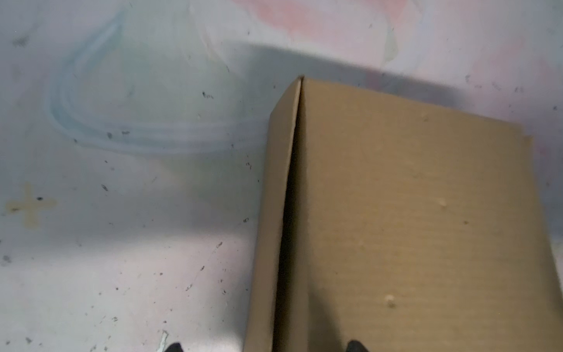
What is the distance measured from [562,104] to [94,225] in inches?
15.87

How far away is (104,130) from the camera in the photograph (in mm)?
155

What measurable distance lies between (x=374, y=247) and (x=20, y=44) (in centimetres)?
22.0

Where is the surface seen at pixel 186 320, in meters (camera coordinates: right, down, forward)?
(-0.061, 0.086, 0.155)

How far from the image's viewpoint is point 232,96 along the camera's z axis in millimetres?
180

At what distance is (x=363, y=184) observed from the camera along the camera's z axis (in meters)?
0.13

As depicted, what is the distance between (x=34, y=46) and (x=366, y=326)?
0.739ft

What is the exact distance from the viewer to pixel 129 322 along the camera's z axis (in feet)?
0.48

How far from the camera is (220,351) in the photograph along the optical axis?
158 millimetres

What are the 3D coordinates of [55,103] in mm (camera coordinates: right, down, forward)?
(-134, -40, 149)

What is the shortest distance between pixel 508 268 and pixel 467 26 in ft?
0.65

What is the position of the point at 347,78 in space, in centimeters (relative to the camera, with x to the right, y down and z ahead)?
(4.9, -6.7, 20.8)

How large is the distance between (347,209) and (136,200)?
0.12m

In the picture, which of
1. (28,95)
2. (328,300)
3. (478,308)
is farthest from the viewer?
(28,95)

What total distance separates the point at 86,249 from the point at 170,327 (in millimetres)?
67

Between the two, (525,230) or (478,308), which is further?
(525,230)

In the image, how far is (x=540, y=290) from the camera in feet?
0.46

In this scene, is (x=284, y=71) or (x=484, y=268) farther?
(x=284, y=71)

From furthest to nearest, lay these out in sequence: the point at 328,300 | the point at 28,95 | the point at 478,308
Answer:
the point at 28,95 → the point at 478,308 → the point at 328,300

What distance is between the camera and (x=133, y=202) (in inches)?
6.09

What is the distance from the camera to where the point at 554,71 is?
273 millimetres

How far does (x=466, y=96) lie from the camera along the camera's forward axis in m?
0.24
